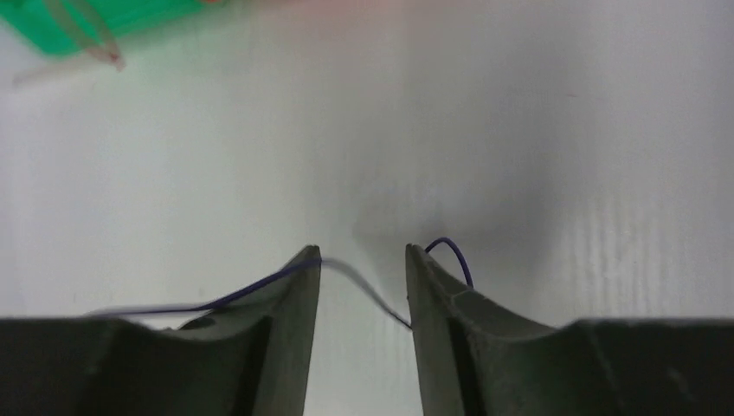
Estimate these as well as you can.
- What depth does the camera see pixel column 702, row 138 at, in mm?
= 116
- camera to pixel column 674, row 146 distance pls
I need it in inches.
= 4.7
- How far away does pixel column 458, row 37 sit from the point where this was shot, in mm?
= 145
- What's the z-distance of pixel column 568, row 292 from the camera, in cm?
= 13.6
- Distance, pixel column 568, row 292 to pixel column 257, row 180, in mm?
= 149
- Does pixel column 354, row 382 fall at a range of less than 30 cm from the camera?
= yes
